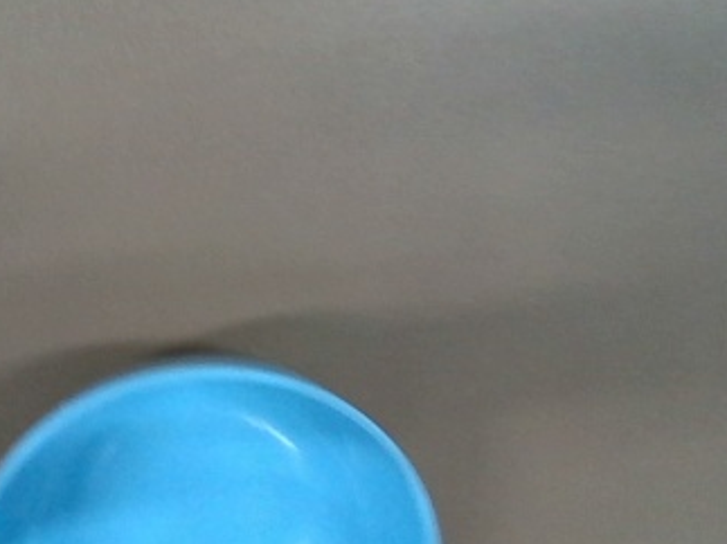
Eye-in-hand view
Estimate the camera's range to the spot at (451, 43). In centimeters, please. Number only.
27.3

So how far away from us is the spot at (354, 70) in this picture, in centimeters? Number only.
26.8

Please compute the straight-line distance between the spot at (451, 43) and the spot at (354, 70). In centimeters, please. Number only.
3.0

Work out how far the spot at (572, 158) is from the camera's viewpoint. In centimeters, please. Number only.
29.2

